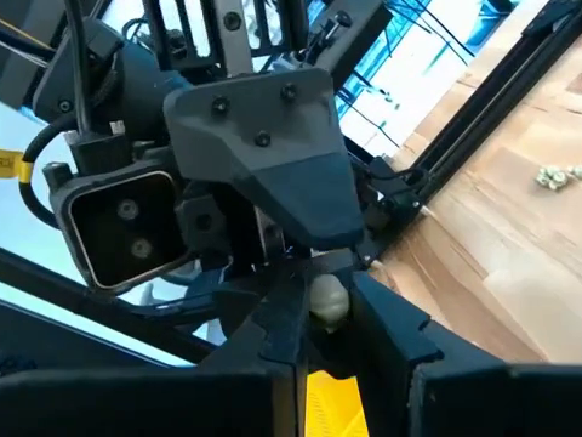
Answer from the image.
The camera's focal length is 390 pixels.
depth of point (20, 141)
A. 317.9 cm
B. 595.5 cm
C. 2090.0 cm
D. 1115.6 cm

A

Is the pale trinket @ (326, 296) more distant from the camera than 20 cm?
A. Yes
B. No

B

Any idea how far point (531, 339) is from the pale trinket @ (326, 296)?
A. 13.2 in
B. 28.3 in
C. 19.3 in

A

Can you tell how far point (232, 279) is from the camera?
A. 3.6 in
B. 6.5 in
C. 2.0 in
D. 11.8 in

B

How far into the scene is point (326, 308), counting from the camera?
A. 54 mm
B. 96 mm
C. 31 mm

B

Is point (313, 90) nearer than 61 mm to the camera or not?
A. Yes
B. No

B

